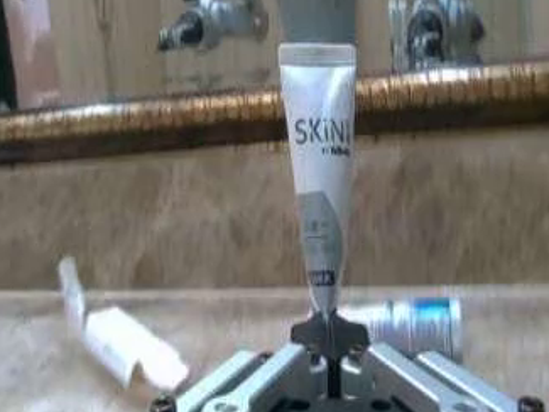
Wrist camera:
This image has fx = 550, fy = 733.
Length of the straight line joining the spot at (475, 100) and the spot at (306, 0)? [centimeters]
93.4 centimeters
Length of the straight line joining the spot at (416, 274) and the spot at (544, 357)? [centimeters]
15.2 centimeters
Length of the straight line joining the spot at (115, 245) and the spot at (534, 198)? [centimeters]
47.7 centimeters
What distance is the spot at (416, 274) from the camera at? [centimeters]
59.3 centimeters
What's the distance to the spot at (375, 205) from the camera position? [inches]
23.1 inches
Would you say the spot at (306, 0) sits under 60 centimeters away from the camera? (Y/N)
N
